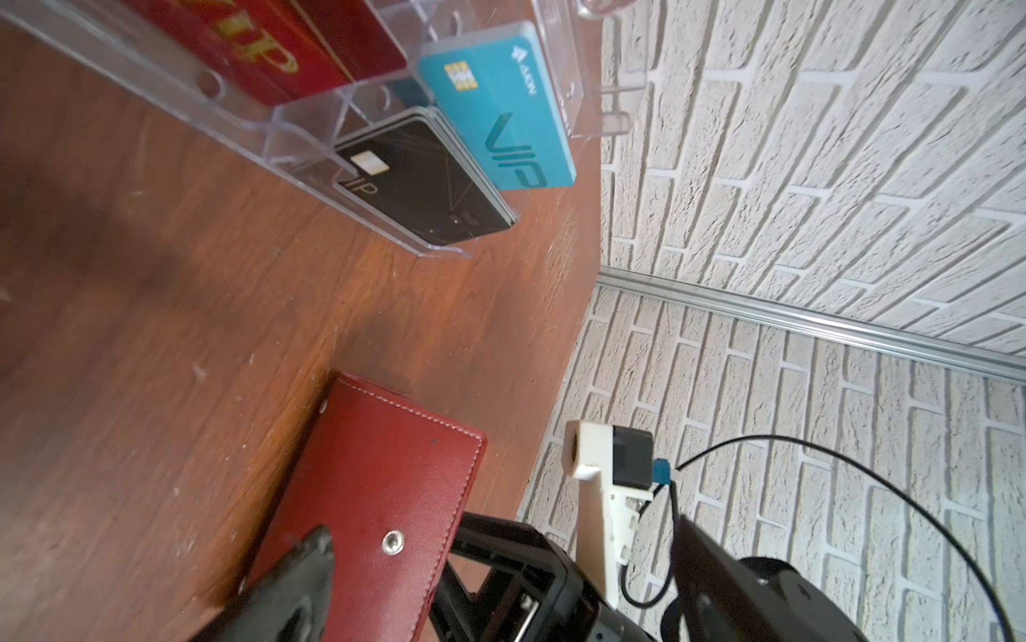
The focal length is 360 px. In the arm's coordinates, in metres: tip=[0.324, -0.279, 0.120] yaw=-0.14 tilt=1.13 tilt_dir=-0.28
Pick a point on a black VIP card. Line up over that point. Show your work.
Black VIP card: at (414, 183)
Spot straight below the gripper: (232, 408)
Gap right in the image: about 0.071 m
Gap up in the image: about 0.063 m
Image right, in the arm's axes = (cos(yaw), sin(yaw)) = (cos(-0.14), sin(-0.14)) = (0.990, -0.140)
Image up, in the arm's axes = (-sin(yaw), cos(yaw)) = (0.140, 0.990)
Move = gap right * image right + gap up * image up = 0.071 * (0.990, -0.140) + 0.063 * (0.140, 0.990) = (0.079, 0.052) m
Target = tip + move = (0.324, -0.279) + (0.079, 0.052) = (0.403, -0.227) m
Distance to move = sqrt(0.079^2 + 0.052^2) = 0.095 m
Lined up before the move (within 0.02 m)? 0.095 >= 0.02, so no
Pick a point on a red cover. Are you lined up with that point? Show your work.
Red cover: at (386, 469)
Spot straight below the gripper: (232, 408)
Gap right in the image: about 0.021 m
Gap up in the image: about -0.032 m
Image right, in the arm's axes = (cos(yaw), sin(yaw)) = (cos(-0.14), sin(-0.14)) = (0.990, -0.140)
Image up, in the arm's axes = (-sin(yaw), cos(yaw)) = (0.140, 0.990)
Move = gap right * image right + gap up * image up = 0.021 * (0.990, -0.140) + (-0.032) * (0.140, 0.990) = (0.016, -0.035) m
Target = tip + move = (0.324, -0.279) + (0.016, -0.035) = (0.340, -0.314) m
Distance to move = sqrt(0.016^2 + (-0.035)^2) = 0.038 m
Lined up (within 0.02 m)? 0.038 >= 0.02, so no
